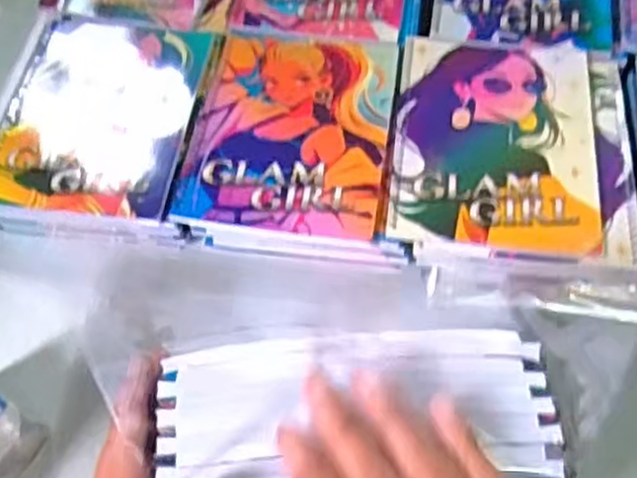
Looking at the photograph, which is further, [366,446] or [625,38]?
[625,38]

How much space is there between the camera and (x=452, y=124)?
579mm

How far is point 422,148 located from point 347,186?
2.55 inches

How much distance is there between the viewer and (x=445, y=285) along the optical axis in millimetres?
541

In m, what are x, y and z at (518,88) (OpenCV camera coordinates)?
(0.157, -0.118, 0.598)

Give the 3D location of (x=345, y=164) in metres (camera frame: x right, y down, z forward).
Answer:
(0.020, -0.056, 0.561)

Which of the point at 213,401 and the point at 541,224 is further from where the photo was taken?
the point at 541,224

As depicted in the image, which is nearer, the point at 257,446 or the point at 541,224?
the point at 257,446

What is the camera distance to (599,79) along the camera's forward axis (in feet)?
1.994

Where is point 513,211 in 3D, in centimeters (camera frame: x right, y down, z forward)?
(13.7, -1.9, 53.5)

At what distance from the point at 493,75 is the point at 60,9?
1.258 ft

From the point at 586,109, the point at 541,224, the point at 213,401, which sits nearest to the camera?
the point at 213,401

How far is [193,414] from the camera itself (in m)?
0.292

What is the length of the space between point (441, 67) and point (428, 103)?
4.2cm

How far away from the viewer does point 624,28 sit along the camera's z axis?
24.87 inches

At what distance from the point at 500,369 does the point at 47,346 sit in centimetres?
35.7

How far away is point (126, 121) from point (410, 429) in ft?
1.304

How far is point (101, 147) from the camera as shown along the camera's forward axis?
574 millimetres

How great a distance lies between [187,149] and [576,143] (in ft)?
0.950

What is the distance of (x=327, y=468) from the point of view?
0.261 m

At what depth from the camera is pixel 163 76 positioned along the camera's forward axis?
1.999 feet

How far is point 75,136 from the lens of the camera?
58.1cm

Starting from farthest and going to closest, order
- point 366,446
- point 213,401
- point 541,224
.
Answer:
point 541,224 > point 213,401 > point 366,446
